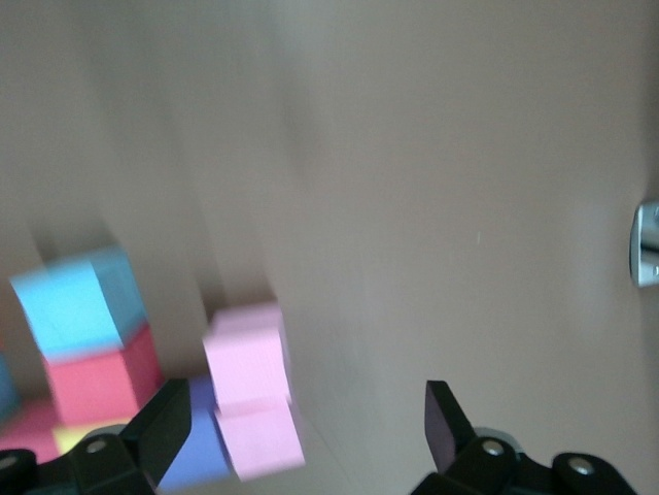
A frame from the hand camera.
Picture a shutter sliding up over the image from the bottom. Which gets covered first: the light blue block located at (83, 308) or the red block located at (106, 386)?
the red block
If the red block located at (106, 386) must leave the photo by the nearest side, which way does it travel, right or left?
left
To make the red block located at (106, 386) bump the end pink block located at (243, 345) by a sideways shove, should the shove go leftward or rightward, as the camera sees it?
rightward
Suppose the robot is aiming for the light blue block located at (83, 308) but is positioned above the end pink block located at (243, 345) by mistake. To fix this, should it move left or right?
left
